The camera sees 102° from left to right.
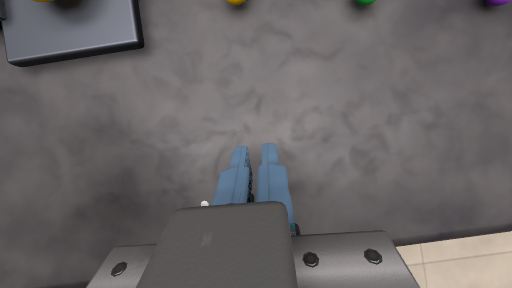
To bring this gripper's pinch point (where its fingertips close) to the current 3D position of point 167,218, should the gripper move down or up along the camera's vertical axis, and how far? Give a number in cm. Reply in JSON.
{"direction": "down", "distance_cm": 6.2}

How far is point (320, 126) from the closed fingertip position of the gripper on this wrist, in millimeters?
83

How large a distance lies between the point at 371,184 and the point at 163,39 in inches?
9.88

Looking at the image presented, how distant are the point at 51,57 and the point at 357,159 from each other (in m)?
0.310

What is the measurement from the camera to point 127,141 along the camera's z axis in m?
0.208

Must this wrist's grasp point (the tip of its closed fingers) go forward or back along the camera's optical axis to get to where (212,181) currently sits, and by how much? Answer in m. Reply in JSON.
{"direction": "forward", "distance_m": 0.048}

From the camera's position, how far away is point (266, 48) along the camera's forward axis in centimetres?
20.5

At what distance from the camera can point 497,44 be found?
0.657 ft

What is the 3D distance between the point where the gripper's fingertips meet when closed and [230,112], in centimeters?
7.0

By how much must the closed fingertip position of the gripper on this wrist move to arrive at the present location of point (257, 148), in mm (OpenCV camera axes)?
(1, -8, 47)

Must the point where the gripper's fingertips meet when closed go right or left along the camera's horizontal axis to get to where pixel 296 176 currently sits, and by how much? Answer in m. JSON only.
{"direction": "right", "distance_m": 0.039}

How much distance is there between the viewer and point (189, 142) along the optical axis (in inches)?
8.12

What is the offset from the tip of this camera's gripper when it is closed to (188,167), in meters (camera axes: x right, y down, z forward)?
(-0.068, 0.011, 0.048)

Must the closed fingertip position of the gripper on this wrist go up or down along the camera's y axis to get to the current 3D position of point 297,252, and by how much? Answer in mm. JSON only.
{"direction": "down", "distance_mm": 21}

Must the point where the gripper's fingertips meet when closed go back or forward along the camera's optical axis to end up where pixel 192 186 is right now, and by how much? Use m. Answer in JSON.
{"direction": "forward", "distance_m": 0.048}

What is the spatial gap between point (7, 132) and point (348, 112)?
344mm

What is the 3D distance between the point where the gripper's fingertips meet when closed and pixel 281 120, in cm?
6.3

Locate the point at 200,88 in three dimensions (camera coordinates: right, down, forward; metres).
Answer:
(-0.055, -0.055, 0.206)

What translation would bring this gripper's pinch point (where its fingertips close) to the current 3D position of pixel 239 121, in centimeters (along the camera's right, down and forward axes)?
(-1.7, -3.5, 4.8)

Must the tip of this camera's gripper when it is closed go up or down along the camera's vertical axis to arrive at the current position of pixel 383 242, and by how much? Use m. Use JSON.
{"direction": "down", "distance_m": 0.018}
